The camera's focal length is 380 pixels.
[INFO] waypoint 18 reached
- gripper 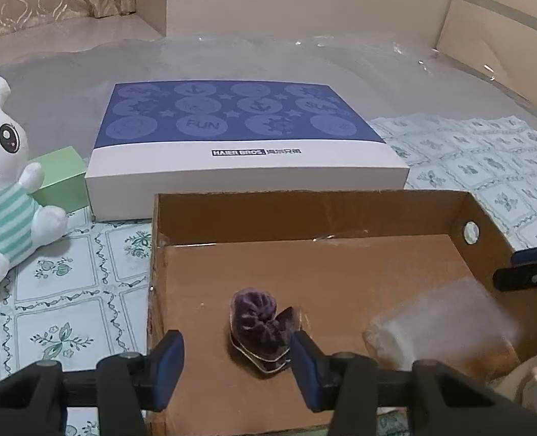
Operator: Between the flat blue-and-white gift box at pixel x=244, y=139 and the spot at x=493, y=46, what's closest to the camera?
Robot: flat blue-and-white gift box at pixel x=244, y=139
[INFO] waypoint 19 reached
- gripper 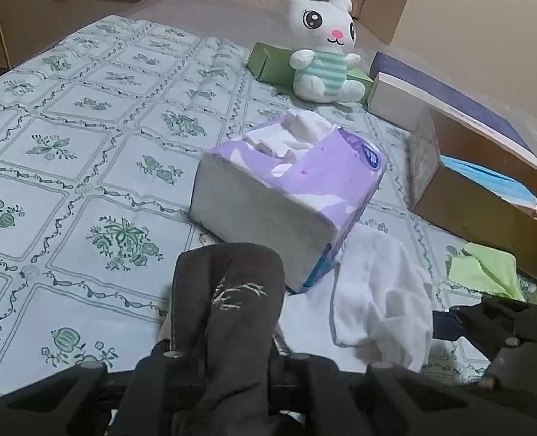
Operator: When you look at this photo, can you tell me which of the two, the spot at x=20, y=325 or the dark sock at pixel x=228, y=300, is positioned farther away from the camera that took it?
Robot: spot at x=20, y=325
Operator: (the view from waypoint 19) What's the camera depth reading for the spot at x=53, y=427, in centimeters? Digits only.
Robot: 5.6
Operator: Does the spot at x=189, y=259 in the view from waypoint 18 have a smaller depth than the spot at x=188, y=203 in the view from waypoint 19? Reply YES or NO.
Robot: NO
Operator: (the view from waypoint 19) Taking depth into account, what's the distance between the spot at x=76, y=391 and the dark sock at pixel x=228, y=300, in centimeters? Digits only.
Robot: 7.2
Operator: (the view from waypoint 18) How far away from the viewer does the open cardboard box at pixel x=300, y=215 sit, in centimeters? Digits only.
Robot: 36.8
